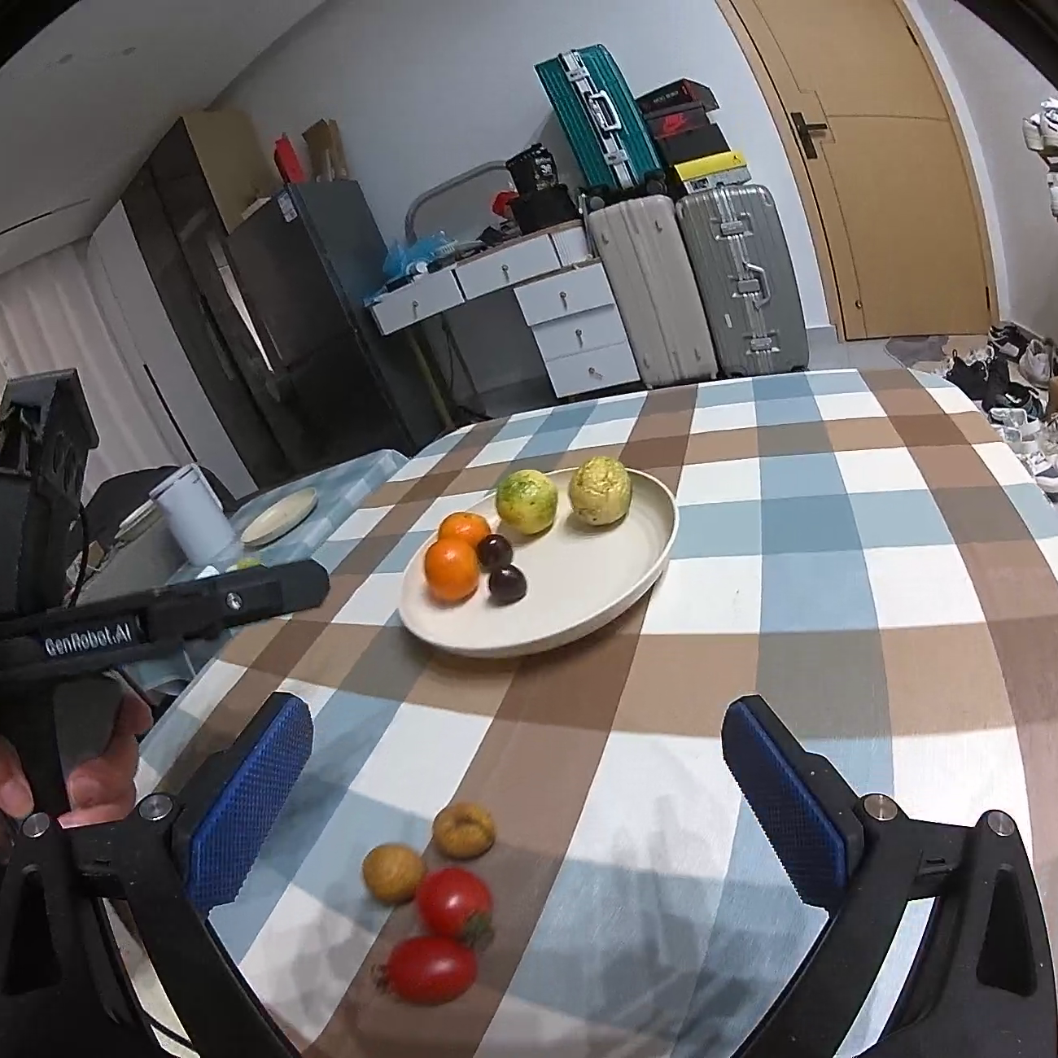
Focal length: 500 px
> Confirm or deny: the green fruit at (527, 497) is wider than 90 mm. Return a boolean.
False
